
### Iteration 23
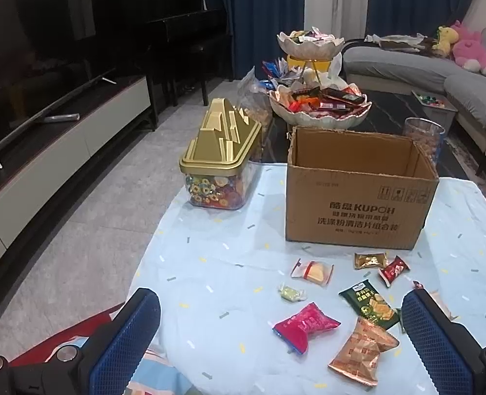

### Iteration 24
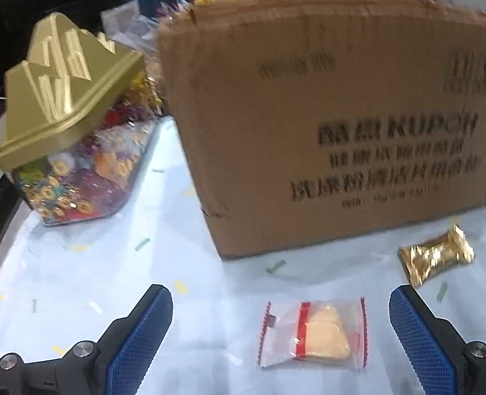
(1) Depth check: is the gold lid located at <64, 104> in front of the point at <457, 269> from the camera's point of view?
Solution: no
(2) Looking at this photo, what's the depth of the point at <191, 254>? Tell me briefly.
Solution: Close to 0.219 metres.
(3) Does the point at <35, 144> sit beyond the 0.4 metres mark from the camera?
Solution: no
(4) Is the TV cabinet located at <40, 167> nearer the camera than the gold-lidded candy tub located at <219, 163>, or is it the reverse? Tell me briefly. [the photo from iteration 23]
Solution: The gold-lidded candy tub is closest.
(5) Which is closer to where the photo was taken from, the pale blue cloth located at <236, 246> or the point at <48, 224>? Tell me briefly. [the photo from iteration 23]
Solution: Should be the pale blue cloth located at <236, 246>.
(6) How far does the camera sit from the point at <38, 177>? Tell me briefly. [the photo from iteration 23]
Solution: Around 1.050 metres.
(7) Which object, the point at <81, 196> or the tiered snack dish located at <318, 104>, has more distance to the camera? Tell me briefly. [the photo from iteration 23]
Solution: The point at <81, 196> is the more distant one.
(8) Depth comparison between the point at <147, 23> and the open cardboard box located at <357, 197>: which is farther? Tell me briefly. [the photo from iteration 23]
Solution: My answer is the point at <147, 23>.
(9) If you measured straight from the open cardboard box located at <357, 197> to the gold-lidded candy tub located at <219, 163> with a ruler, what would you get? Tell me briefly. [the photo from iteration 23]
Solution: Approximately 0.254 metres.
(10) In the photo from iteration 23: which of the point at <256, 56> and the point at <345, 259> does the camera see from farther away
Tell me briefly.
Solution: Farther: the point at <256, 56>
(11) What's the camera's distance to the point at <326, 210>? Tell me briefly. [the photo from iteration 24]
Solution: About 0.179 metres.
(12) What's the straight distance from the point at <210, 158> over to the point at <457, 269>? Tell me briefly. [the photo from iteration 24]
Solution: approx 0.177 metres
